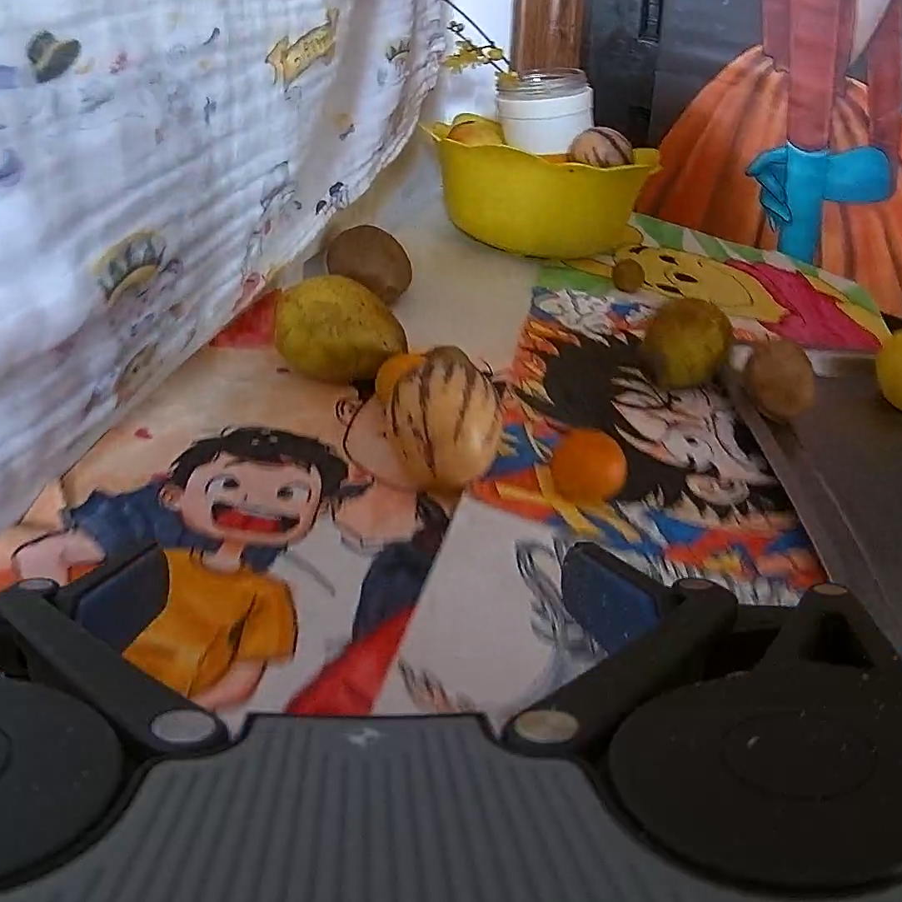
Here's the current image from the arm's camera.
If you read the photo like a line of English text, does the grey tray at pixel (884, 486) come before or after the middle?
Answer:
after
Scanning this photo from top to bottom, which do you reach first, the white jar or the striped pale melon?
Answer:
the white jar
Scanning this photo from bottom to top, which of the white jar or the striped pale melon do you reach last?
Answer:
the white jar
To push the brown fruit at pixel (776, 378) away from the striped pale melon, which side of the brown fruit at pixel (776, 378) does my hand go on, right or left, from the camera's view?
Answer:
left
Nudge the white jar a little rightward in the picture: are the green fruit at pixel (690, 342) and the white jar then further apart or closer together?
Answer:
closer together
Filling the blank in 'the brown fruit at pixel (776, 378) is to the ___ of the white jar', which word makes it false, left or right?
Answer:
left
